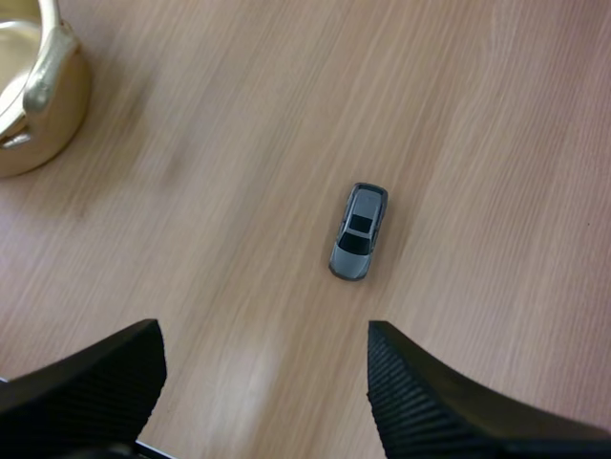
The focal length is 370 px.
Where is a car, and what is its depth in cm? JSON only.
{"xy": [366, 207], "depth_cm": 24.7}
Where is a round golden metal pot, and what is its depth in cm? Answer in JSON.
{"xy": [45, 78], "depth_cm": 19.3}
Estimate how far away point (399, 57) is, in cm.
28.6
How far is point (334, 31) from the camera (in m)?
0.289
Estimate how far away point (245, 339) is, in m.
0.254
